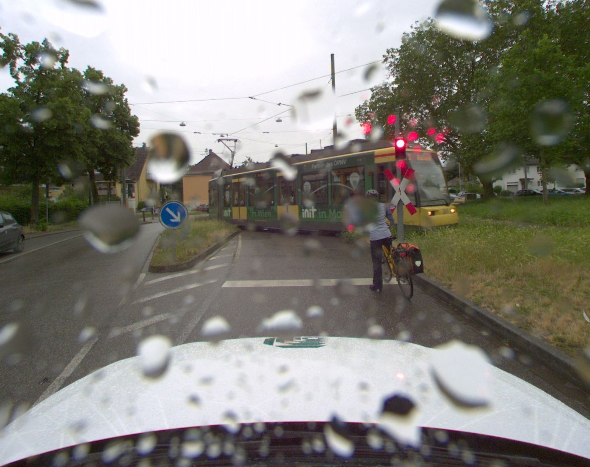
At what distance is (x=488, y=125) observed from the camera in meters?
26.2

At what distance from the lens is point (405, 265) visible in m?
5.54

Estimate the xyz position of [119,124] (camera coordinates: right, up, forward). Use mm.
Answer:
(-14060, 8640, 28617)

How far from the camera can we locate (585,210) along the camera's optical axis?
13.9m

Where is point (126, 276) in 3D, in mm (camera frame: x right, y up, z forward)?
(-3780, -929, 8357)

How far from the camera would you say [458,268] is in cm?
663

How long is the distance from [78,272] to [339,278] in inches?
242

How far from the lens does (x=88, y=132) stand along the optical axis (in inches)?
895

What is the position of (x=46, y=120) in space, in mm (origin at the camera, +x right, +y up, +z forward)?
(-13888, 6201, 19904)

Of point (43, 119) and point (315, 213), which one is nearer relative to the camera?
point (315, 213)

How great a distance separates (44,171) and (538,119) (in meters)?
29.2

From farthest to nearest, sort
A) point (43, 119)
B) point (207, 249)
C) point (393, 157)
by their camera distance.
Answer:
point (43, 119)
point (393, 157)
point (207, 249)

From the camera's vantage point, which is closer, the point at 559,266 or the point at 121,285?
the point at 559,266

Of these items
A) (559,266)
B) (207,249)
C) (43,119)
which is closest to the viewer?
(559,266)

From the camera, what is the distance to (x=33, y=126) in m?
19.9

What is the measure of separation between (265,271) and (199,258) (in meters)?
2.02

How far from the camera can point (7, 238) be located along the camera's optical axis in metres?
12.2

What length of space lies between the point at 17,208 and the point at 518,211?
1283 inches

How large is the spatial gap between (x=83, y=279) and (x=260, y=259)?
3914 mm

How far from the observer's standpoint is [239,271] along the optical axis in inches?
311

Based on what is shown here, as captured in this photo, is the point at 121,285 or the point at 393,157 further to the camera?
the point at 393,157

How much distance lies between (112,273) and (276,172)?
30.9 feet

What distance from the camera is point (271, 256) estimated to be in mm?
9491
